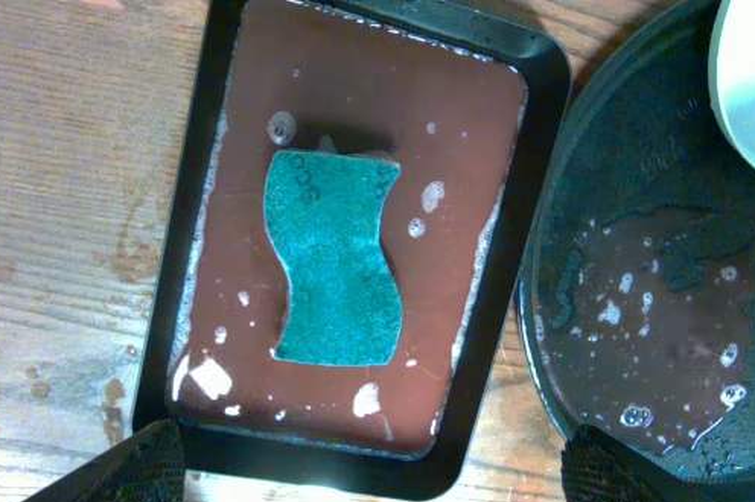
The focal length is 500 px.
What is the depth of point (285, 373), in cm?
30.4
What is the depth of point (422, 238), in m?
0.302
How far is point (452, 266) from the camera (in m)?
0.309
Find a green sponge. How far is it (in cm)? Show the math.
Location: (331, 260)
Endpoints: (331, 152), (333, 365)
Size in pixels = sqrt((333 - 331)^2 + (365 - 152)^2) = 213 px
Actual size: about 11.6 cm
Depth = focal length * actual size / size in pixels = 500 * 11.6 / 213 = 27.2 cm
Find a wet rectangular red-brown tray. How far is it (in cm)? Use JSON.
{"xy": [189, 289], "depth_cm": 28.6}
